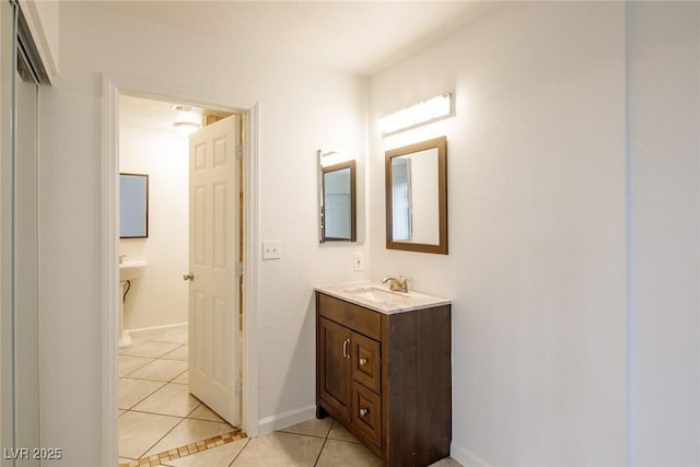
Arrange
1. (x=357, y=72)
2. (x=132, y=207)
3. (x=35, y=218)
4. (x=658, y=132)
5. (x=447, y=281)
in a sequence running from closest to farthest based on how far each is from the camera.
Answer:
(x=658, y=132) → (x=35, y=218) → (x=447, y=281) → (x=357, y=72) → (x=132, y=207)

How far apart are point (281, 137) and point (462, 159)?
1143mm

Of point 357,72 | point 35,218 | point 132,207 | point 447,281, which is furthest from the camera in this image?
point 132,207

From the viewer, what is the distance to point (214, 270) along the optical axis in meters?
2.62

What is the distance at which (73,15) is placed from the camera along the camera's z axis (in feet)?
6.22

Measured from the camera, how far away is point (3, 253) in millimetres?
1234

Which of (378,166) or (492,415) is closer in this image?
(492,415)

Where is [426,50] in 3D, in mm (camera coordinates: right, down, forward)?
(464, -1114, 2359)

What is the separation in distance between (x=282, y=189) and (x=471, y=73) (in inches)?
51.5

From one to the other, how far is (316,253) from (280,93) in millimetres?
1072

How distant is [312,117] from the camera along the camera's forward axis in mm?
2627

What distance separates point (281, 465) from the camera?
2105 mm

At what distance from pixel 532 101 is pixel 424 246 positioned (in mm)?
982

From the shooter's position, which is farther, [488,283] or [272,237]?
[272,237]

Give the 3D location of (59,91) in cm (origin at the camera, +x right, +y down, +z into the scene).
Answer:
(-140, -68, 186)

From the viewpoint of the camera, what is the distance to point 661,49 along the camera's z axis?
4.54ft

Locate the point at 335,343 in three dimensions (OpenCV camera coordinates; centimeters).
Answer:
(-9, 69, 242)

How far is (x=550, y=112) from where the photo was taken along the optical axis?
5.59 ft

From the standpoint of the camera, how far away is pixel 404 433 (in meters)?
1.99

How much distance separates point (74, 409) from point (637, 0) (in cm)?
301

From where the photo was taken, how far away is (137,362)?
3.62 meters

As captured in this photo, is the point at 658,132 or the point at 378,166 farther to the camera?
the point at 378,166

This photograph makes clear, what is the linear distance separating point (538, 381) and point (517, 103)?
130 cm
